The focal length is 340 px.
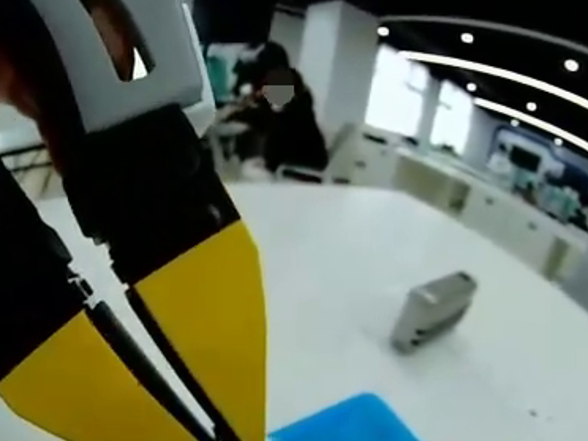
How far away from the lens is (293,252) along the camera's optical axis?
18.71 inches

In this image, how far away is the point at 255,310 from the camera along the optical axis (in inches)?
2.27

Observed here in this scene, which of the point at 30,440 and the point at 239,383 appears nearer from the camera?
the point at 239,383

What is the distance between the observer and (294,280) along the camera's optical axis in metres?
0.399

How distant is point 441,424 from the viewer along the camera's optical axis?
0.751ft

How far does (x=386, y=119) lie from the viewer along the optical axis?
4.523m

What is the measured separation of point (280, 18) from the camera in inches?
142.92

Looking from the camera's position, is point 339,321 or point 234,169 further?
point 234,169

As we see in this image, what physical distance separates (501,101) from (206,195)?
629.4 cm

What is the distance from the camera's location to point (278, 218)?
0.590 metres

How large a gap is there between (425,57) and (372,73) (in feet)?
4.843

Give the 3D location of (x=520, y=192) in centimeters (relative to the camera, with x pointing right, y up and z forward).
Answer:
(315.7, 57.9, 388.7)

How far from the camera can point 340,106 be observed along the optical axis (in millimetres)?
3542

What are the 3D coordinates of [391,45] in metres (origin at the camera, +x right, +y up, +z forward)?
(1.430, 2.568, 4.192)

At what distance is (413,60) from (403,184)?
2.701 metres

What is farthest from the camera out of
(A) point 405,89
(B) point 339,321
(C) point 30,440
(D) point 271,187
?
(A) point 405,89

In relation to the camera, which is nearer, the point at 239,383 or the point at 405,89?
the point at 239,383

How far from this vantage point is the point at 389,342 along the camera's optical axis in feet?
1.067

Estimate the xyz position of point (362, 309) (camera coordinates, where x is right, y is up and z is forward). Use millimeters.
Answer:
(82, -100, 374)

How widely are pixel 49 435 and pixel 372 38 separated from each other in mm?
4113

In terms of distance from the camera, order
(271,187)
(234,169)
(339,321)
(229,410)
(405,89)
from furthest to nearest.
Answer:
1. (405,89)
2. (234,169)
3. (271,187)
4. (339,321)
5. (229,410)

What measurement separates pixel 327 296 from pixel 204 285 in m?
0.342

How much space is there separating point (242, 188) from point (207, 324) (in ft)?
2.255
